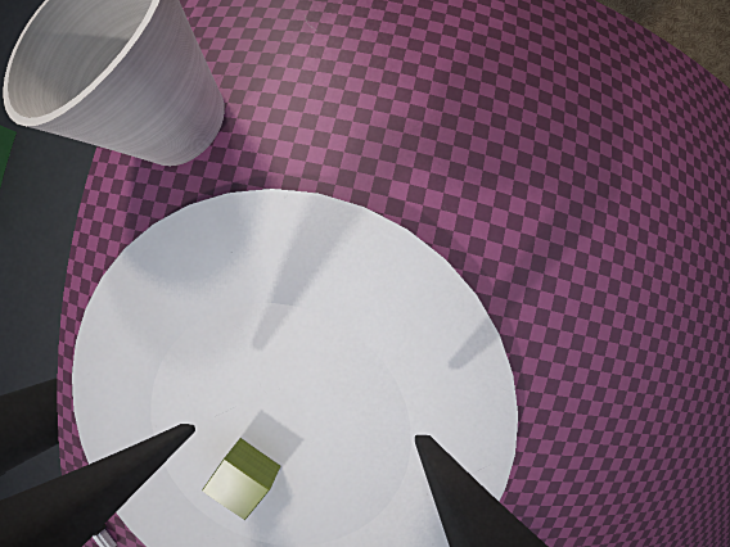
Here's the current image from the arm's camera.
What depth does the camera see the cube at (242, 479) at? 14.5 centimeters
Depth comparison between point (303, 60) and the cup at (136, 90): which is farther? point (303, 60)
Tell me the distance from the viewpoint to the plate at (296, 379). 17.1 centimeters
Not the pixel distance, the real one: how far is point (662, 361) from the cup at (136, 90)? 29.7 centimeters
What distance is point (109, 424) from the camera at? 16.3 centimeters
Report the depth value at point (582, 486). 17.4 centimeters
